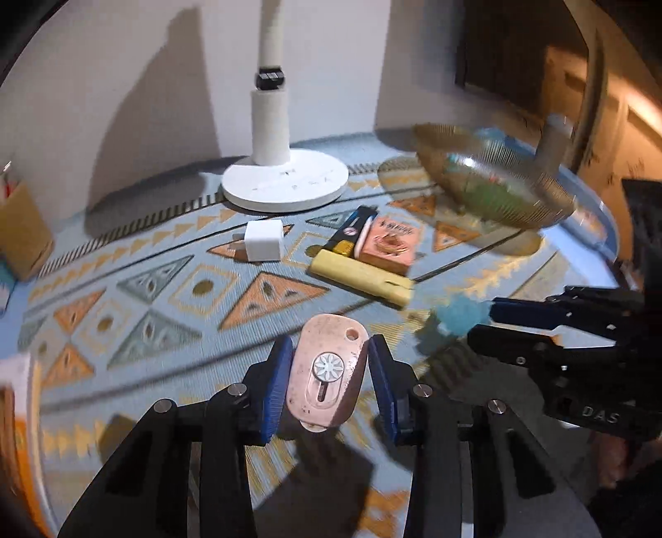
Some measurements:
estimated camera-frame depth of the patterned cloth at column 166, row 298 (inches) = 7
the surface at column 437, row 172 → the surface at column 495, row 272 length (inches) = 5
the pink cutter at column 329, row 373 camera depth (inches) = 4
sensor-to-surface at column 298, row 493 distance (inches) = 4
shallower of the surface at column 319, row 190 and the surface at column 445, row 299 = surface at column 445, row 299
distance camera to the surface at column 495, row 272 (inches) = 9
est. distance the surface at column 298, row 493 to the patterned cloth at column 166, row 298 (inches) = 7
